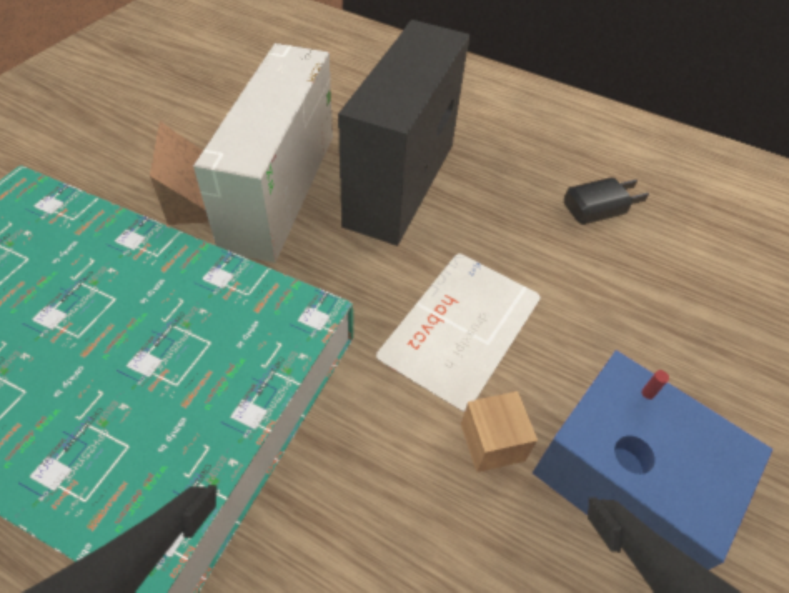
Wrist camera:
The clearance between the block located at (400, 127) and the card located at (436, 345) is 31 millimetres.
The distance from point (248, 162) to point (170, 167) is 73 millimetres.
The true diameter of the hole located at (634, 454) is 16 millimetres.
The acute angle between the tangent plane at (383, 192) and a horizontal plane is 90°.
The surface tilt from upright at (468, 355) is 90°.
